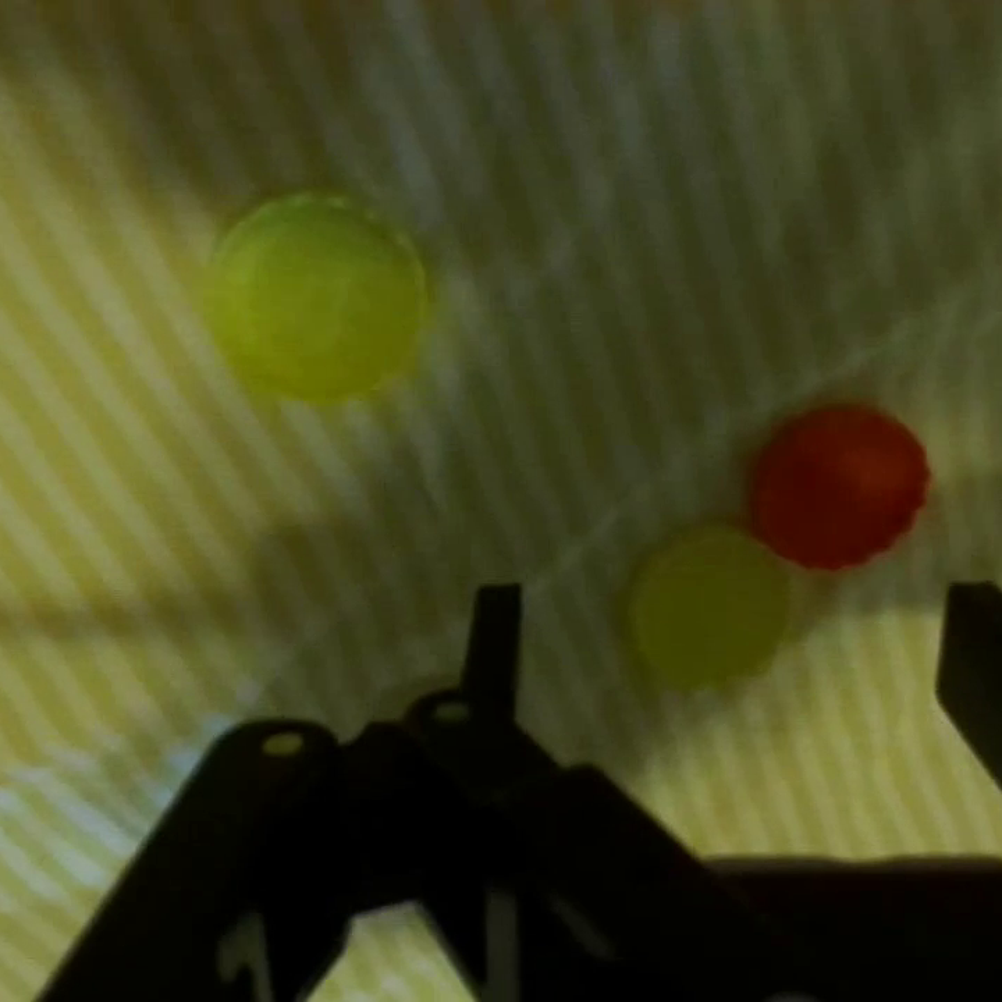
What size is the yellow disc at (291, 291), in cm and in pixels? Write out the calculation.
True size ≈ 3.2 cm
Edge pixels: (209, 277), (425, 316)
Size in the image = √((425 - 209)² + (316 - 277)²) = 219 px
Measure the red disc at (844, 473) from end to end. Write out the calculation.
True size ≈ 3.0 cm
Edge pixels: (799, 564), (875, 411)
Size in the image = √((875 - 799)² + (564 - 411)²) = 171 px
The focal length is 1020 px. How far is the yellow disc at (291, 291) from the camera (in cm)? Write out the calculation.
Distance from the camera = focal length · true size / size in the image = 1020 · 3.2 / 219 = 14.9 cm
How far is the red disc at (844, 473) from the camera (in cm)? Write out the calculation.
Distance from the camera = focal length · true size / size in the image = 1020 · 3.0 / 171 = 17.9 cm
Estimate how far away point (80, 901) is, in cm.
19.5
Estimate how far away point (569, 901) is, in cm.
8.5
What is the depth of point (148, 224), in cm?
14.6
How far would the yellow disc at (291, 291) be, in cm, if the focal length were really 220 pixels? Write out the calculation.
Distance from the camera = focal length · true size / size in the image = 220 · 3.2 / 219 = 3.2 cm
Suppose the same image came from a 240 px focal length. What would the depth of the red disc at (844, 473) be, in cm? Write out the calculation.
Distance from the camera = focal length · true size / size in the image = 240 · 3.0 / 171 = 4.2 cm
